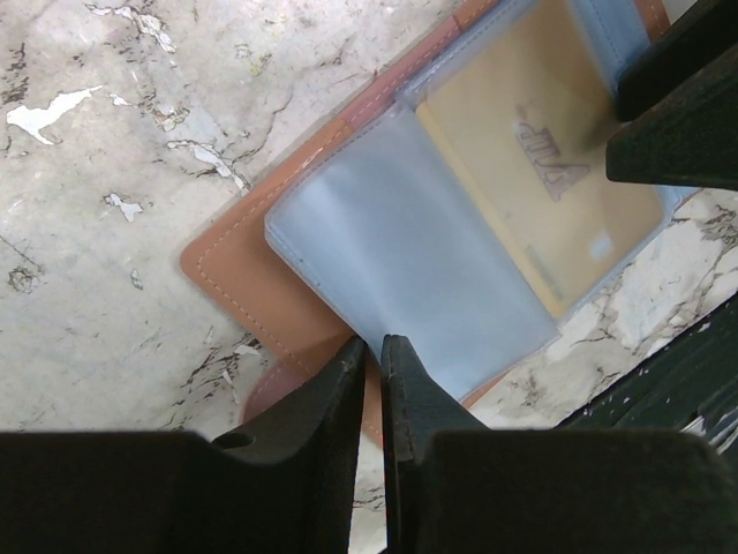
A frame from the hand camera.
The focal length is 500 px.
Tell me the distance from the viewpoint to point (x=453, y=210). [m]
Approx. 0.15 meters

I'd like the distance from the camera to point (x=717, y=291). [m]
Approx. 0.20 meters

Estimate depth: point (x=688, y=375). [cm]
Approx. 21 centimeters

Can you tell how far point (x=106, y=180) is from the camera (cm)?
Approx. 13 centimeters

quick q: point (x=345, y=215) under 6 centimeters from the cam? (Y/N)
N

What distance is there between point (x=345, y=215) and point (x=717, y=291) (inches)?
Approx. 7 inches

